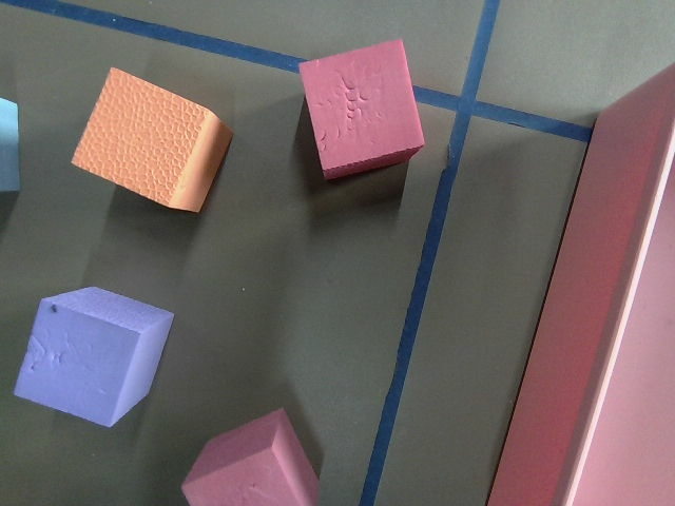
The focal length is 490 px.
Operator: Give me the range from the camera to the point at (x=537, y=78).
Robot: 13.1 in, roughly.
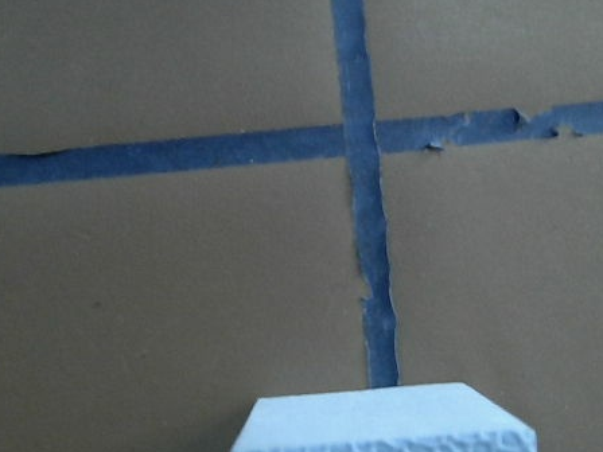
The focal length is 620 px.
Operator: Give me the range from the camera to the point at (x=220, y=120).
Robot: 7.3 in, roughly.
